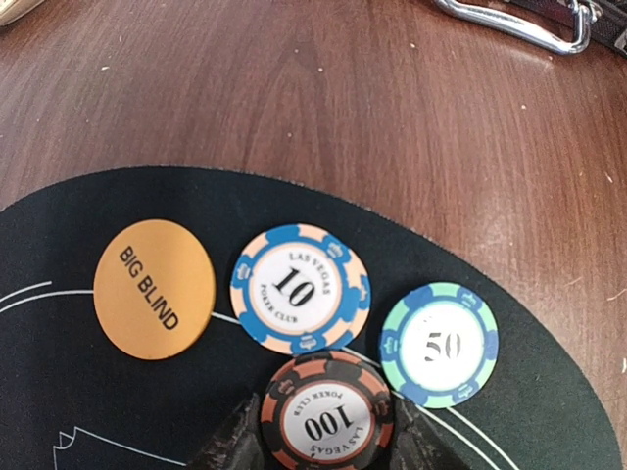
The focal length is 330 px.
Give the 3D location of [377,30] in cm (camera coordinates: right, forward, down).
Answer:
(2.7, 13.6, -10.4)

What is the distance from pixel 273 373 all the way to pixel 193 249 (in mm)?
49

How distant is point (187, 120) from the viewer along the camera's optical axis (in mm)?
124

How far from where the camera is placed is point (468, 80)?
129mm

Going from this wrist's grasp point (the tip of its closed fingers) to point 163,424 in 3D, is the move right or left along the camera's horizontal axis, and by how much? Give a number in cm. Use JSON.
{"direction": "left", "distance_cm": 5.6}

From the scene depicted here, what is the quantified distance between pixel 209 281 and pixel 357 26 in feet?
0.441

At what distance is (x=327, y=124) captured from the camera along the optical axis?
4.82 inches

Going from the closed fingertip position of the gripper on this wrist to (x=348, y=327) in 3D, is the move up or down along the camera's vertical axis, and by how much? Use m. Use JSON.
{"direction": "up", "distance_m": 0.028}

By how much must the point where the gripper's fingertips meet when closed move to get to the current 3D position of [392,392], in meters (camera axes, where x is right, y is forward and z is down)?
(0.020, 0.000, -0.008)

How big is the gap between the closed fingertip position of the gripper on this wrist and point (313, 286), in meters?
0.041

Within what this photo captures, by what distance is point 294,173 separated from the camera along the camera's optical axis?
118 millimetres

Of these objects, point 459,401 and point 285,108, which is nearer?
point 459,401

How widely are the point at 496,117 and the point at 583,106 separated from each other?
0.067 metres

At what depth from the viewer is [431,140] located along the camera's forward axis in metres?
0.121

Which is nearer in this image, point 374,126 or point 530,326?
point 530,326

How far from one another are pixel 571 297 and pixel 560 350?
0.88 inches

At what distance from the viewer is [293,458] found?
0.279 ft

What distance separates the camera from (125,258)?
0.341 feet

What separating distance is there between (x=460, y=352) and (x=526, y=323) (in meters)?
0.032

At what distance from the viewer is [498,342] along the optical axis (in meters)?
0.100

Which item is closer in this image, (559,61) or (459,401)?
(459,401)

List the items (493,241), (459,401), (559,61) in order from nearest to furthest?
(459,401)
(493,241)
(559,61)

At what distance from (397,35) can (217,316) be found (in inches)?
5.78

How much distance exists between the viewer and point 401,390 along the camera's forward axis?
0.301 feet

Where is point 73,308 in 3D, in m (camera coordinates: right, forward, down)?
(-0.098, 0.103, 0.025)

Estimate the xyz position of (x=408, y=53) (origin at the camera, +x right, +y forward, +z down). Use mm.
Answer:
(40, 132, -89)

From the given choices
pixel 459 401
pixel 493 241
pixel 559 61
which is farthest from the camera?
pixel 559 61
